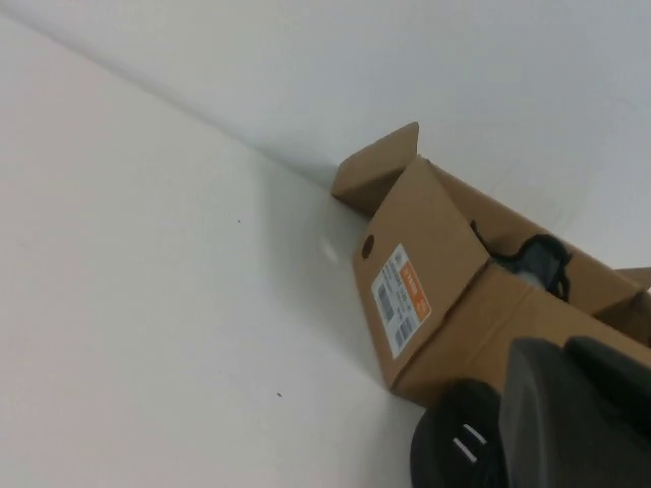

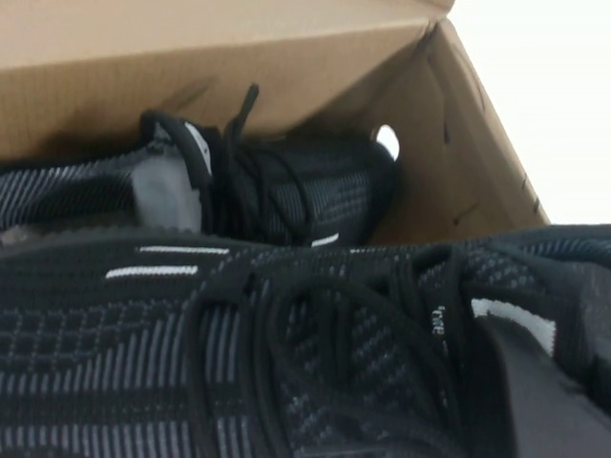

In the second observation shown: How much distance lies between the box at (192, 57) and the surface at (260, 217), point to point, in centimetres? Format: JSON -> {"answer_cm": 8.0}
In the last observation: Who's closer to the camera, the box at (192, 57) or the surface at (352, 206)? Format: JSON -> {"answer": "box at (192, 57)"}
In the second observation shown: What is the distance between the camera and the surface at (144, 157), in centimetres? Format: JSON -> {"answer_cm": 28.0}
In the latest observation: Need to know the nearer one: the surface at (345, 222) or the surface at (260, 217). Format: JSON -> {"answer": "surface at (260, 217)"}
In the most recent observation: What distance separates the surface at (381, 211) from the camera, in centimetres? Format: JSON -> {"answer_cm": 36.2}
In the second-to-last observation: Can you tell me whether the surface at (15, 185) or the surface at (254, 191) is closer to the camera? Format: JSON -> {"answer": "surface at (15, 185)"}
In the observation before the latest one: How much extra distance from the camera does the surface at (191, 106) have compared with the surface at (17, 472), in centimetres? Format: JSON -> {"answer_cm": 50.1}
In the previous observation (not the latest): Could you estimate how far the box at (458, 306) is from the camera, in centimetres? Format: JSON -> {"answer_cm": 40.7}
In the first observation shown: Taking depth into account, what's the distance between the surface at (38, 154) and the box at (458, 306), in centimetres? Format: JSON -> {"answer_cm": 32.3}
